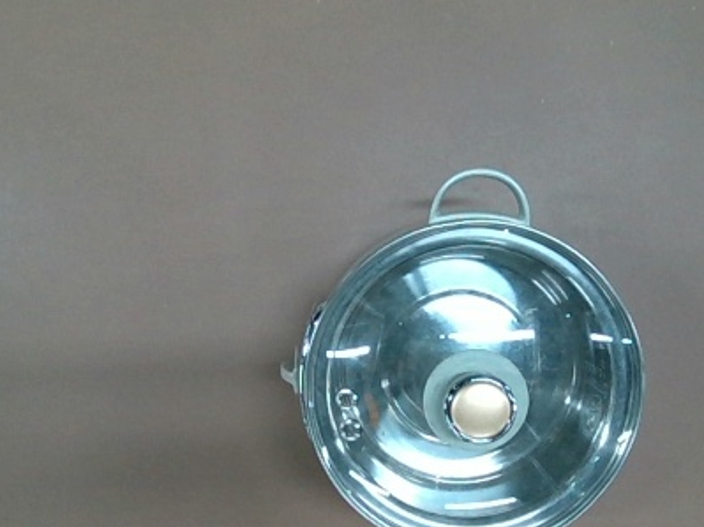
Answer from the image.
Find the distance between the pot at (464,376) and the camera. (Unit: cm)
44.2 cm
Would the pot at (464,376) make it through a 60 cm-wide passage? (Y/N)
Y
